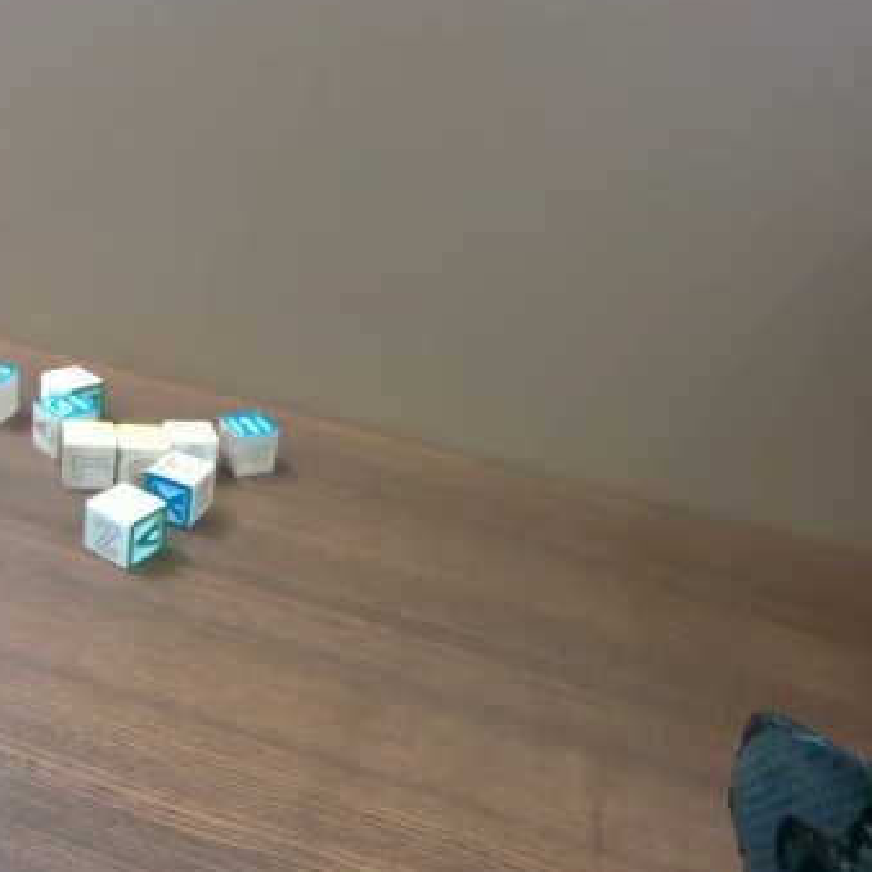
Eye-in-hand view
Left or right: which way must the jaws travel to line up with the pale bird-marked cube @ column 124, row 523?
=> Easy: left.
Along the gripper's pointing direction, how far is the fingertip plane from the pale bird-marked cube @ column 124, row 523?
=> Estimated 293 mm.
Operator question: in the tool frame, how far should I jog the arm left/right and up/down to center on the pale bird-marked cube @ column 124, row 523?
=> You'd move 106 mm left and 139 mm down.
